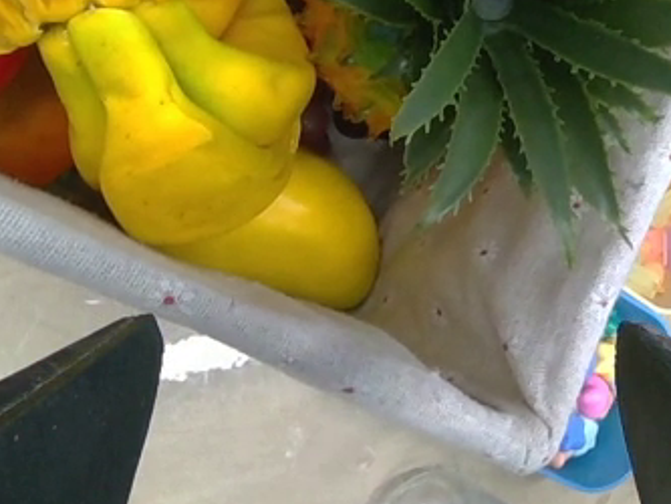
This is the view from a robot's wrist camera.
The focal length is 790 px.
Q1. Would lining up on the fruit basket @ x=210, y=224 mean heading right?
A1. no

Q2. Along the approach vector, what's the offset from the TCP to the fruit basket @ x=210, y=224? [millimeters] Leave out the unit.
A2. 53

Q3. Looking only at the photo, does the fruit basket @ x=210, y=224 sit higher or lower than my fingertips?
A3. higher

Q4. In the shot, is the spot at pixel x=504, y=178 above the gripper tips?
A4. yes

